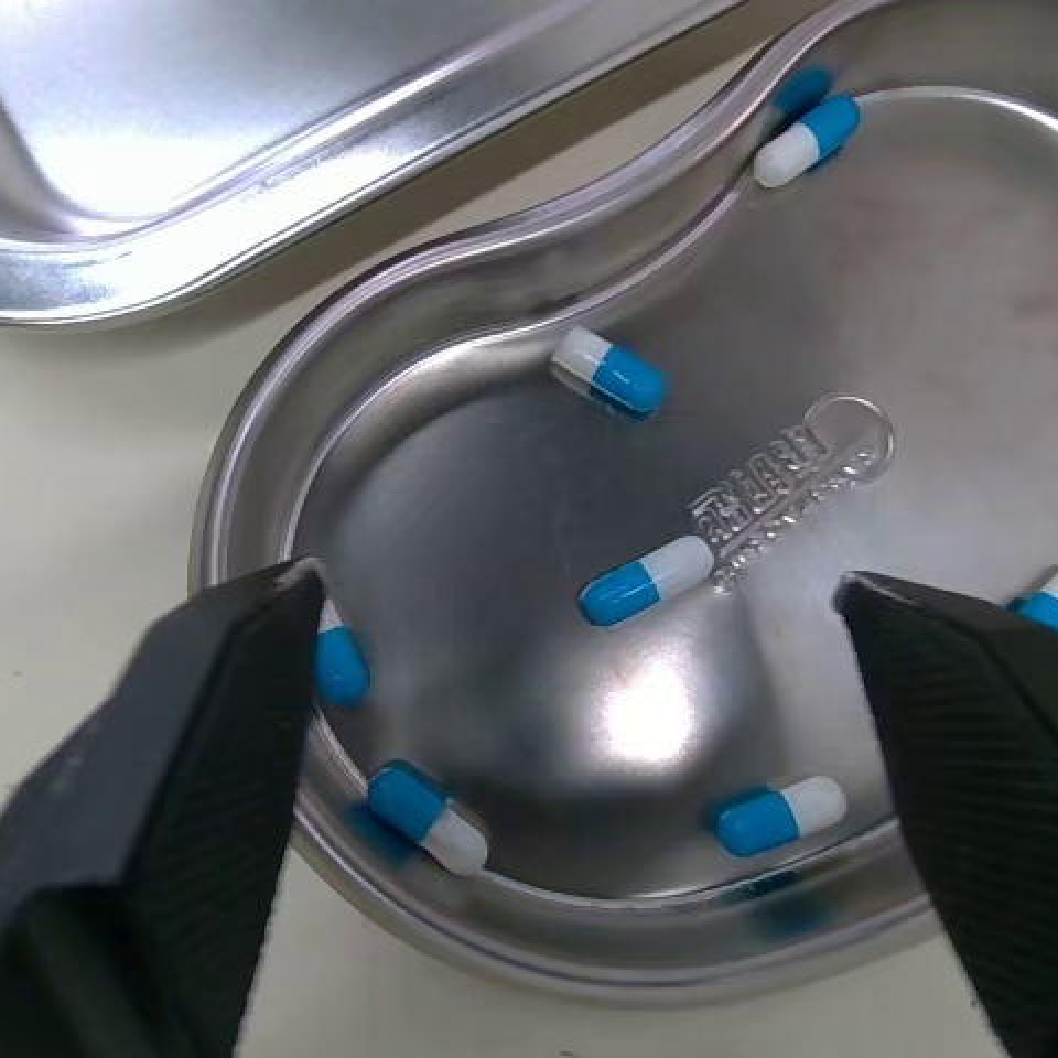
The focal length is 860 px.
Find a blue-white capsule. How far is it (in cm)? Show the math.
Pixel: (591, 364)
Edges: (558, 348), (660, 399)
Apparent span = sqrt((660 - 558)^2 + (399 - 348)^2) = 114 px
Real span ≈ 1.8 cm
Depth = focal length * real span / apparent span = 860 * 1.8 / 114 = 13.6 cm
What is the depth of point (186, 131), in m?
0.15
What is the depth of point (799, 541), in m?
0.14
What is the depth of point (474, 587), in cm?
13.4
